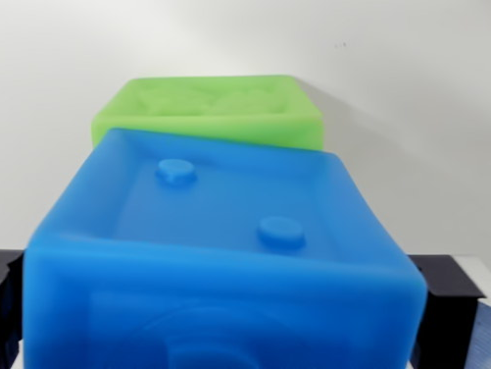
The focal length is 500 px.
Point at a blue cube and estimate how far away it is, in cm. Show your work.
Location: (187, 251)
Edge pixels: (27, 249), (400, 249)
Size in the image = 400 − 27 = 373 px
Physical size ≈ 5.5 cm
Distance from the camera = focal length × physical size ÷ size in the image = 500 × 5.5 ÷ 373 = 7.4 cm
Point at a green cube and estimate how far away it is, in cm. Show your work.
Location: (252, 109)
Edge pixels: (103, 108), (320, 113)
Size in the image = √((320 − 103)² + (113 − 108)²) = 217 px
Physical size ≈ 5.3 cm
Distance from the camera = focal length × physical size ÷ size in the image = 500 × 5.3 ÷ 217 = 12.2 cm
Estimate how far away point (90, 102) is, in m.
0.16
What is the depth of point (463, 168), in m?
0.17
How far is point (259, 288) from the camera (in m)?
0.07
